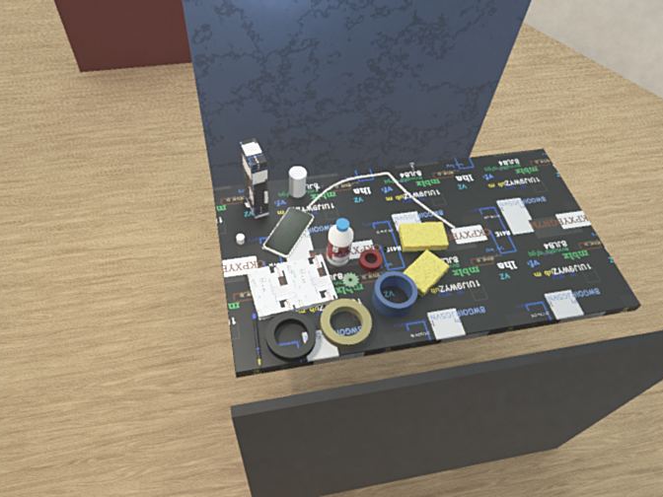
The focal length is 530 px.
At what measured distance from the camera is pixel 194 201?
89.90 inches

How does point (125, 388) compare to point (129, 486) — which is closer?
point (129, 486)

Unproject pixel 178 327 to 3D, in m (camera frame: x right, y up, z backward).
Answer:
(-0.563, -0.292, -1.937)

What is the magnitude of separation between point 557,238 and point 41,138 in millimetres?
2242

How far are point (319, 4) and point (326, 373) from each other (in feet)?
3.880

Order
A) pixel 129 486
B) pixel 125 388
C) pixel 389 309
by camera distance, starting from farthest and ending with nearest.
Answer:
pixel 125 388
pixel 129 486
pixel 389 309

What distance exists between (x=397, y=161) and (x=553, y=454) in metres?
1.141

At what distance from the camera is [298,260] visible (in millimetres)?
1302

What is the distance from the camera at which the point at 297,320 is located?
120.7 centimetres

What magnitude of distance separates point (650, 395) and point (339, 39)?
5.284ft

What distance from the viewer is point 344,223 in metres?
1.233

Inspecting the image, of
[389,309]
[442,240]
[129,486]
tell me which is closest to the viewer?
[389,309]

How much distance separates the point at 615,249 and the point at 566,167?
47.8 centimetres

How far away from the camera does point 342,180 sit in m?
1.480

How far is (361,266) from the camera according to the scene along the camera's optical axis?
1320 millimetres

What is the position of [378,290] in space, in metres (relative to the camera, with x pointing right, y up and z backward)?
(0.107, -0.097, -1.234)

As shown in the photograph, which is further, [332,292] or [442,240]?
[442,240]

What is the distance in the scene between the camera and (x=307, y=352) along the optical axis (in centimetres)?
116.0

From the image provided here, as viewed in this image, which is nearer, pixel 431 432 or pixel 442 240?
pixel 431 432

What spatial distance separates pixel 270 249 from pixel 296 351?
11.33 inches

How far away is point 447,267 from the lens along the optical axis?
1.308 metres

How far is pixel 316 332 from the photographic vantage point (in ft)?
3.893

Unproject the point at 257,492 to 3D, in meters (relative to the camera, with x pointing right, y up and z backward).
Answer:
(-0.198, -0.650, -1.415)
